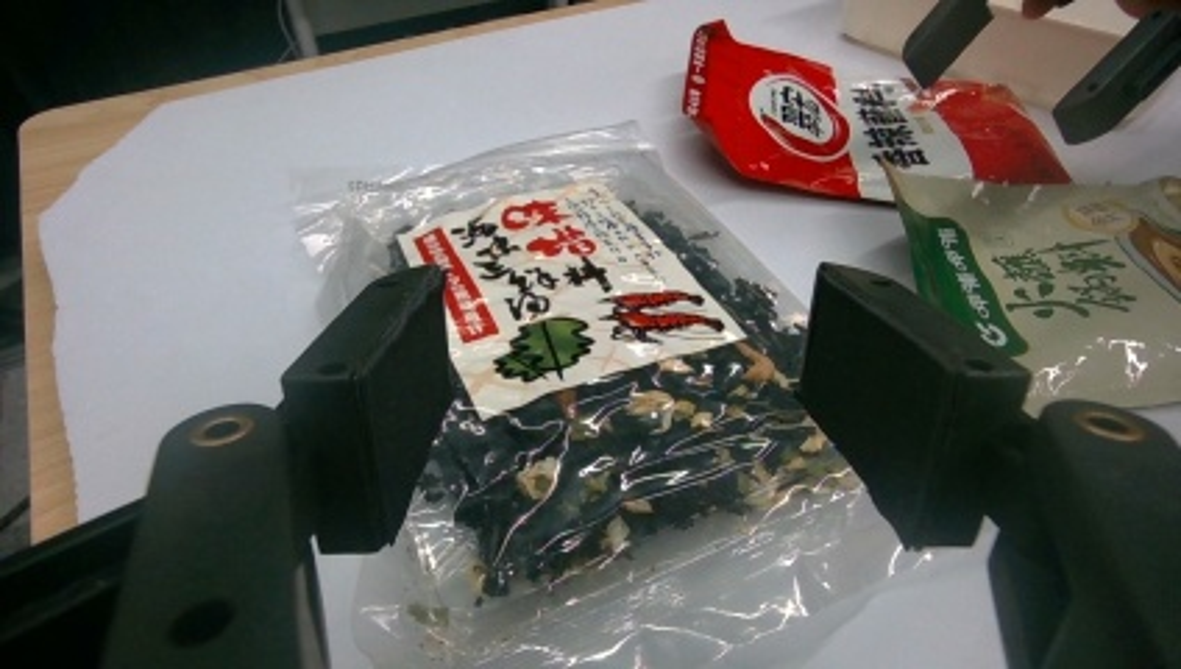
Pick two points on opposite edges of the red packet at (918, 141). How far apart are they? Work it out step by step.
True size ≈ 20.4 cm
Endpoints: (687, 90), (1065, 174)
Size in pixels = √((1065 − 687)² + (174 − 90)²) = 387 px
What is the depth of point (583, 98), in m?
0.398
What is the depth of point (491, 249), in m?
0.248
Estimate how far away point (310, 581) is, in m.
0.061
